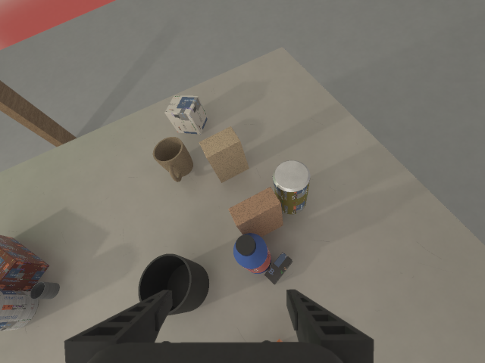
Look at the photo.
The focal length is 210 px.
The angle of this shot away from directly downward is 31 degrees.
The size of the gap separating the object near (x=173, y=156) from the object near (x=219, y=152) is 57 millimeters.
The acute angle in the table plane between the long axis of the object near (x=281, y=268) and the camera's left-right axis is 47 degrees.
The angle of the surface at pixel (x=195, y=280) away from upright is 0 degrees.
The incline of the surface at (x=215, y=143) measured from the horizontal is 0 degrees.
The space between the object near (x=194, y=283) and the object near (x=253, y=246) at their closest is 78 millimeters.
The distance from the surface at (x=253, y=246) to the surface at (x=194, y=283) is 132 millimeters.
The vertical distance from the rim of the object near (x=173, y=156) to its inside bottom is 79 millimeters.
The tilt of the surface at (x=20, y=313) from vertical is 0 degrees.
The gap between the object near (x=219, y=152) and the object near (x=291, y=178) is 103 millimeters.
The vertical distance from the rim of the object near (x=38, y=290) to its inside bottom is 30 millimeters.
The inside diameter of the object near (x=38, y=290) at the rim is 33 millimeters.
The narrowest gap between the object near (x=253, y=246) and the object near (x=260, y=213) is 7 millimeters.
